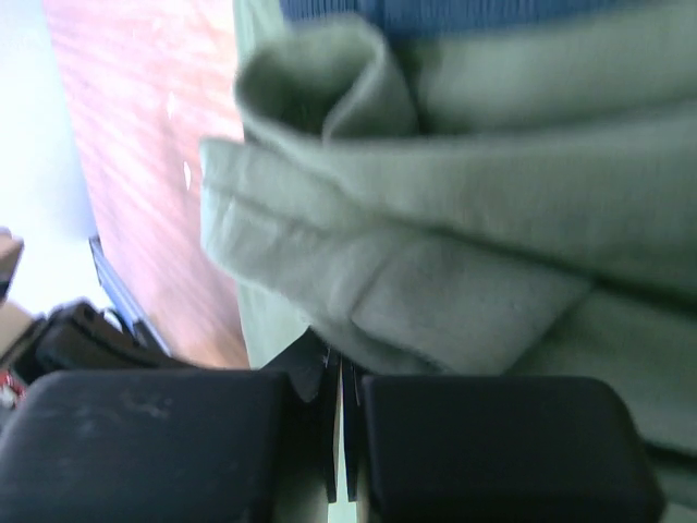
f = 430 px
> For my depth test, please say which of pixel (122, 34) and pixel (497, 149) is the farther object.
Pixel (122, 34)
> For my depth test, please say which of pixel (145, 223) and pixel (76, 116) is the farther object.
Pixel (76, 116)
> For my depth test, please say which of pixel (394, 294) and pixel (649, 254) is the farther object.
Pixel (394, 294)
> Can you measure pixel (497, 149) to pixel (122, 34), in centimeters?
30.8 centimeters
> Let me know the depth of pixel (69, 338). Use centimeters.
21.9 centimeters
> Length of the straight line joining pixel (76, 116) and pixel (394, 294), in centimeters?
52.4 centimeters
